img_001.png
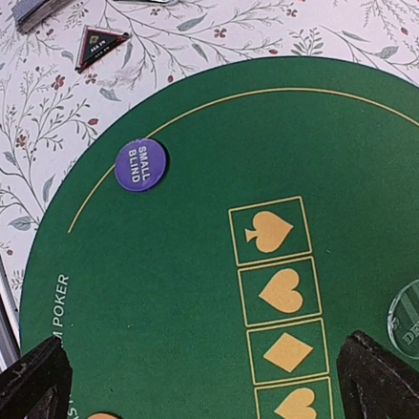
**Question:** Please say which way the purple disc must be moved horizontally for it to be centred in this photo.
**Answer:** right

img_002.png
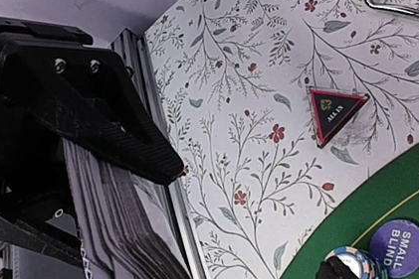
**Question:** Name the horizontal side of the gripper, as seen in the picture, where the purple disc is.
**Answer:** right

